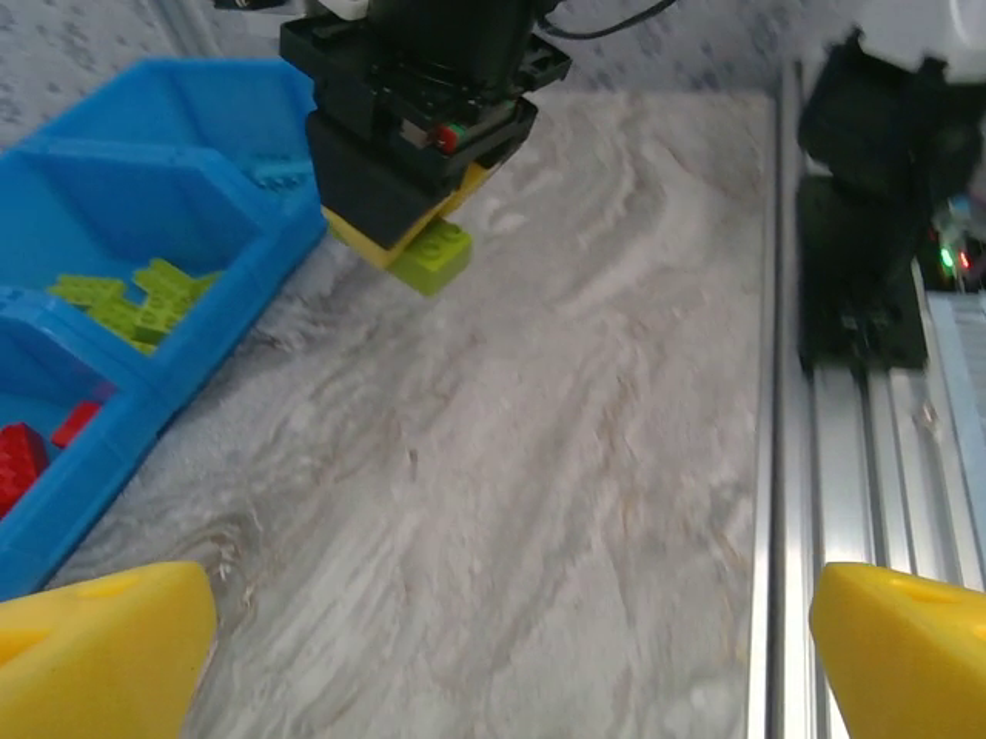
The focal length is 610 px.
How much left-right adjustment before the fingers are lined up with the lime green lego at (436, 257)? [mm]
Should be 32 mm left.
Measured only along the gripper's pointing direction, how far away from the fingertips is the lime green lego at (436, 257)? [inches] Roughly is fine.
Close to 8 in.
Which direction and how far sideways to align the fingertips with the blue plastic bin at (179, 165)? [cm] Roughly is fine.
23 cm left, roughly.
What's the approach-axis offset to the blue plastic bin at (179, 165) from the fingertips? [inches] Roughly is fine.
Roughly 15 in.
